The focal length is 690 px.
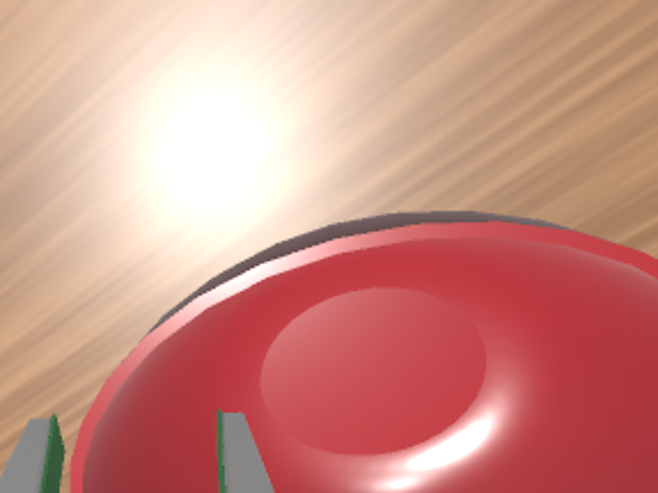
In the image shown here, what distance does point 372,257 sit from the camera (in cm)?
17.8

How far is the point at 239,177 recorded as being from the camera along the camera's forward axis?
169mm

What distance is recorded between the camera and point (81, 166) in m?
0.162

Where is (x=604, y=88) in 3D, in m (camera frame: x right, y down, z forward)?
(0.061, -0.035, 0.169)

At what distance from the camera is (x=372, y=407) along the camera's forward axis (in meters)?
0.209

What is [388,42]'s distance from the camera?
157mm

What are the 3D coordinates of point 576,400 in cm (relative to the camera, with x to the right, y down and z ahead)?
(6.7, 4.3, 20.0)

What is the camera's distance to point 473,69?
0.163 metres

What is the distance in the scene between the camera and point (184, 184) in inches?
6.60

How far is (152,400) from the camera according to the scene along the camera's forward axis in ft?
0.559
